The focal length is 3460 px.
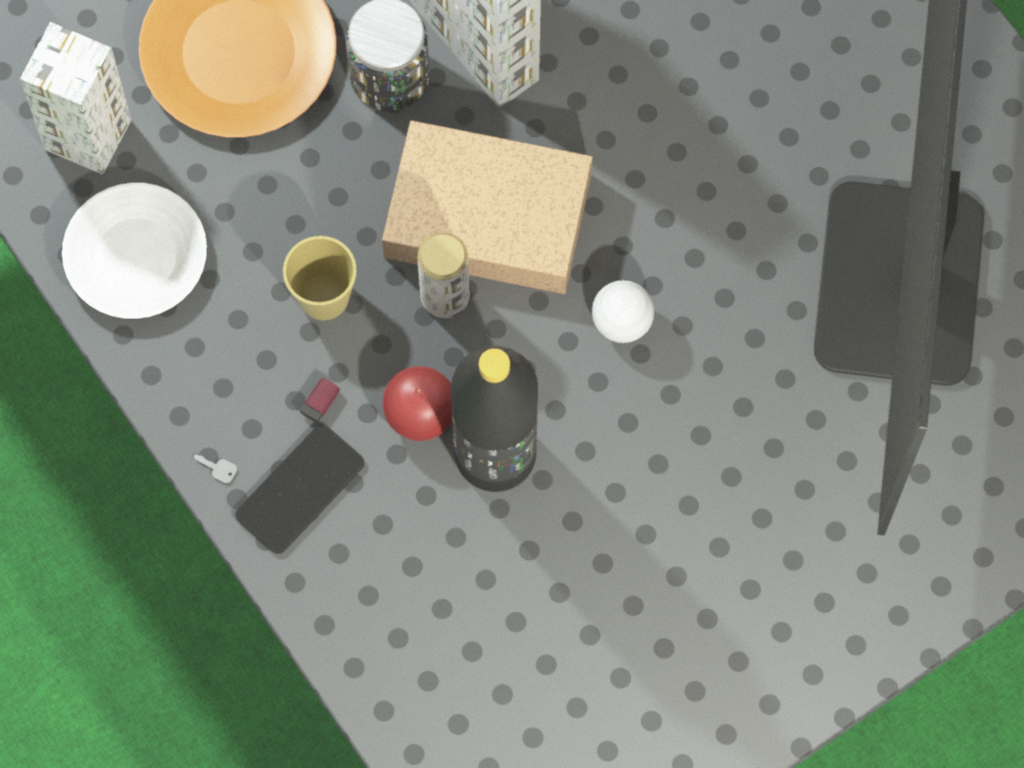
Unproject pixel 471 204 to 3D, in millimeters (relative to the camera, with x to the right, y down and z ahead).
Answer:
(-44, -194, 3737)

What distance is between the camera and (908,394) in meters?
3.39

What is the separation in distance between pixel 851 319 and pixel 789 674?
39.8cm

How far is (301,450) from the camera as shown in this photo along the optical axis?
3704 mm

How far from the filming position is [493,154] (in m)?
3.75

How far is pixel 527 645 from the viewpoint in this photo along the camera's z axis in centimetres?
364.8

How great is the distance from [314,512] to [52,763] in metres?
0.75

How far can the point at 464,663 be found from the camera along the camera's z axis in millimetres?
3642

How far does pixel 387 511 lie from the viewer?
369.2 cm

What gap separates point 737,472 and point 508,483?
247mm

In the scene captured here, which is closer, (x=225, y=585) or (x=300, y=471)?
(x=300, y=471)

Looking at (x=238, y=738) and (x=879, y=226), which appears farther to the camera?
(x=238, y=738)

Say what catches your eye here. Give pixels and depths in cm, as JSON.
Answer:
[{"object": "phone", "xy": [300, 489], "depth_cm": 369.1}, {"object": "key", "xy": [219, 469], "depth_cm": 370.2}]

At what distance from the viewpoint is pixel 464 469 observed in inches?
144.44

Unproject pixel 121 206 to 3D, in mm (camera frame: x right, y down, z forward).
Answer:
(-427, -194, 3784)

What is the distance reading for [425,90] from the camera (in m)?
3.84

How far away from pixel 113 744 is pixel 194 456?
684 millimetres
